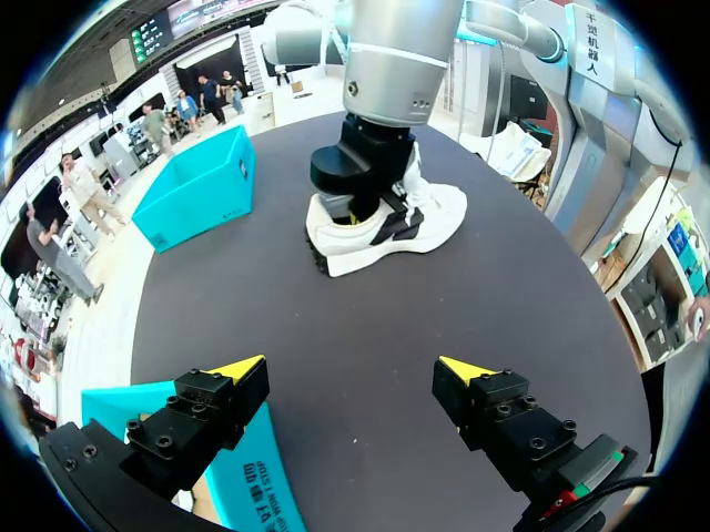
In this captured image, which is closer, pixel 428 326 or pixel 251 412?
pixel 251 412

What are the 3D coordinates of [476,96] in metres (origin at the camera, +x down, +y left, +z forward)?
(-1.497, -1.057, 1.383)

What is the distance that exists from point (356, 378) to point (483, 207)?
0.414 metres

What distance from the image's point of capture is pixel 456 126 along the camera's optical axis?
8.374ft

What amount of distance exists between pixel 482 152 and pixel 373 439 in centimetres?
166.5

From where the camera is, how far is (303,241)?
0.423 meters

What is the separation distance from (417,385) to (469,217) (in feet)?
1.086

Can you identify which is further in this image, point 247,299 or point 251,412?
point 247,299

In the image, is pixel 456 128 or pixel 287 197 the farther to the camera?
pixel 456 128

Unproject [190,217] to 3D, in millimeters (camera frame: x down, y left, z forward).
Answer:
(-125, 379, 441)

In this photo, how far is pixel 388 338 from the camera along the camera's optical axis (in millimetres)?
300

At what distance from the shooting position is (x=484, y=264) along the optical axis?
35.1cm

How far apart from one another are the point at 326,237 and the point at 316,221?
27mm

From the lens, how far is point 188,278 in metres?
0.405

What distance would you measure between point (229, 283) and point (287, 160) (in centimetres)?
44.2

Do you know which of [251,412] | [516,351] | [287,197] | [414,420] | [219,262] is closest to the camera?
[251,412]

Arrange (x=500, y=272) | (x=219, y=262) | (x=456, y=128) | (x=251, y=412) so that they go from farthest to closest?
(x=456, y=128), (x=219, y=262), (x=500, y=272), (x=251, y=412)

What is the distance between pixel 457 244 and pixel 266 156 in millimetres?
656

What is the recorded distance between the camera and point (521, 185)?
3.496ft

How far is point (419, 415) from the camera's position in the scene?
0.236 m

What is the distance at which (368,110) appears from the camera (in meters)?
0.182

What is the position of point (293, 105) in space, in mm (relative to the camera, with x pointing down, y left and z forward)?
(-3461, 1243, 3896)

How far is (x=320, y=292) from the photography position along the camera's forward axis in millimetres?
355
